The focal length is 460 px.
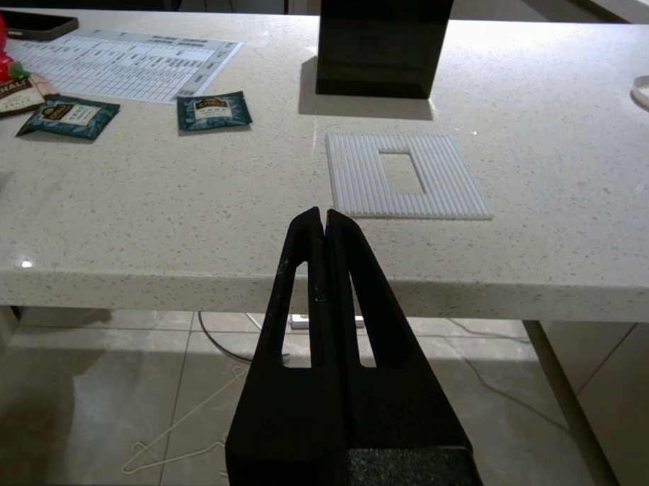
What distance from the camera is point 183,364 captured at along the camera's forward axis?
51.27 inches

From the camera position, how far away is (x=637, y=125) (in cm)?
52.4

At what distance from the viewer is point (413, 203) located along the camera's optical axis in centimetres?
39.1

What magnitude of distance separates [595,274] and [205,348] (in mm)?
1180

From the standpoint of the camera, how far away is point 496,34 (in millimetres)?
728

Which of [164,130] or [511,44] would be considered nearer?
[164,130]

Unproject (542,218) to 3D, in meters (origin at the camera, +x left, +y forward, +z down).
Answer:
(-0.177, 0.391, -0.021)

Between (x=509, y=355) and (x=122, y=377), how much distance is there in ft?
3.711

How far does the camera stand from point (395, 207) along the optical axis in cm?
38.4

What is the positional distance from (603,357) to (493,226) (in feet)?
3.283

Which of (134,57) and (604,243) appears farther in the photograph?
(134,57)

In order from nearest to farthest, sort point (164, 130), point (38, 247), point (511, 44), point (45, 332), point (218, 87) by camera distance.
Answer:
1. point (38, 247)
2. point (164, 130)
3. point (218, 87)
4. point (511, 44)
5. point (45, 332)

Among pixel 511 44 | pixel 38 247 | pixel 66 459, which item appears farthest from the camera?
pixel 66 459

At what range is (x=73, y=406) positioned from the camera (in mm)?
1183

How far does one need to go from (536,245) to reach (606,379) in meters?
1.000

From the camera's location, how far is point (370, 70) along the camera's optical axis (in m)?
0.523

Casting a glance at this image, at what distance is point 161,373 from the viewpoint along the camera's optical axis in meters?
1.274

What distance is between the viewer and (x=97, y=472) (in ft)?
3.519

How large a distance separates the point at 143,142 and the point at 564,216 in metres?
0.385

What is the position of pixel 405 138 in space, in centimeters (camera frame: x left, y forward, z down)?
(-8.1, 47.4, -10.7)

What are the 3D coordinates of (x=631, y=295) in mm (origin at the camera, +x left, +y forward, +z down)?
(-220, 346, 38)

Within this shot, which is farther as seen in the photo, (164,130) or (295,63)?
(295,63)

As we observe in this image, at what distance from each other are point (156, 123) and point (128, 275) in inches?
8.74
